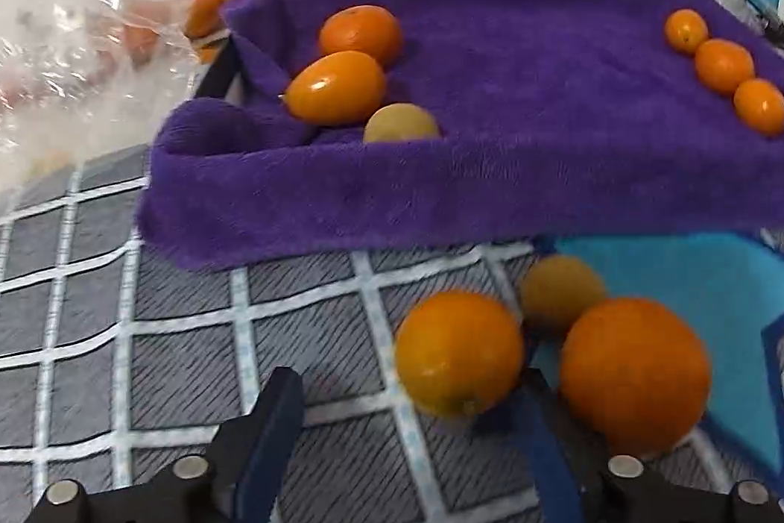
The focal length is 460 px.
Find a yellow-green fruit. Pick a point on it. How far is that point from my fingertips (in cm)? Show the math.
Where the fingertips would meet: pixel (406, 379), depth: about 13.1 cm
Yellow-green fruit: pixel (399, 121), depth: about 15.5 cm
Forward = object depth - fingertip depth = 15.5 - 13.1 = 2.4 cm
Right of the fingertips: about -0.2 cm
Down from the fingertips: about -8.3 cm
Distance = sqrt(forward^2 + right^2 + down^2) = sqrt(2.4^2 + (-0.2)^2 + (-8.3)^2) = 8.6 cm
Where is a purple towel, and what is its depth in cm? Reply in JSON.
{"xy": [553, 84], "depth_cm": 21.0}
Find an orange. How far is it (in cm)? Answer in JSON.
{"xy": [636, 374], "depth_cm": 9.2}
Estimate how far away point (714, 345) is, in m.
0.128
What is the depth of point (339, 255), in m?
0.153
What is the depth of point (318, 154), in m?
0.130
